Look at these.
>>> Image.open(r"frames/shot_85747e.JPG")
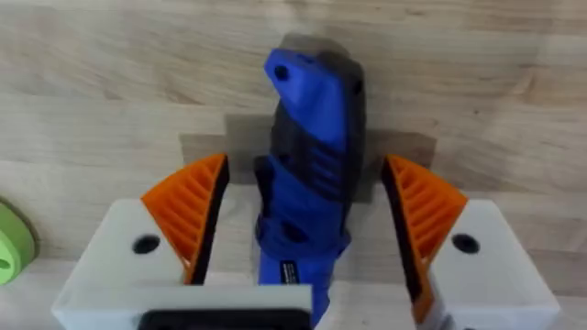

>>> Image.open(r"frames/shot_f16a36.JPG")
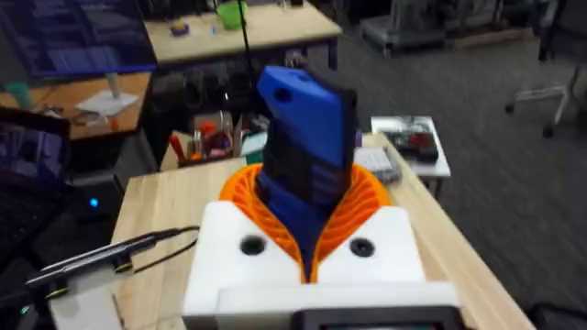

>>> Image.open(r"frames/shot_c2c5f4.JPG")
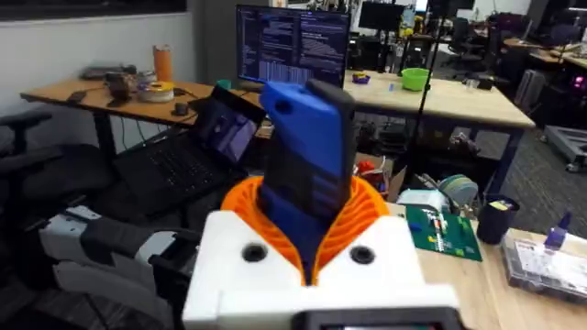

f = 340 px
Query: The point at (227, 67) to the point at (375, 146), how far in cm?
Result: 175.1
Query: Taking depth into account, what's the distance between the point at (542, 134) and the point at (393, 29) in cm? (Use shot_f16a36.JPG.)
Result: 275.6
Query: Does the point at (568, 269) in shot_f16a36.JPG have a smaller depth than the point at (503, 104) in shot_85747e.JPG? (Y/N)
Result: N.
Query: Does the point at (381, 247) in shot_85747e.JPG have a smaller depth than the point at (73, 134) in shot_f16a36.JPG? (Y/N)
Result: Y.
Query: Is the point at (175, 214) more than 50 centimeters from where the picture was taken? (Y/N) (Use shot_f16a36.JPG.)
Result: Y.
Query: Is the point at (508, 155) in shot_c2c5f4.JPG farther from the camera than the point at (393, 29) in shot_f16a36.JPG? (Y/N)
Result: N.
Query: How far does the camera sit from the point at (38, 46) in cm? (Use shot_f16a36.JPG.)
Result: 150.1
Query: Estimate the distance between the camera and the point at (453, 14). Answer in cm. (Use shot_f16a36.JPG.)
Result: 511.2
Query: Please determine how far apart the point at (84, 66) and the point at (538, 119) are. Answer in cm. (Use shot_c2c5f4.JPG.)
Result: 583.5
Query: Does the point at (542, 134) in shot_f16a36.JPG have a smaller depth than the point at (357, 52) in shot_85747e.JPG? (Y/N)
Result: N.
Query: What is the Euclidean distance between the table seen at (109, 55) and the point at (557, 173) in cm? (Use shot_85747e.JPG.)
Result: 26.7
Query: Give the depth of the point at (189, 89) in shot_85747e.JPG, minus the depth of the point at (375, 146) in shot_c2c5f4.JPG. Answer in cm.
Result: -303.8
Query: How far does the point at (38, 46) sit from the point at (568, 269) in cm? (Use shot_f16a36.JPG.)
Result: 282.1
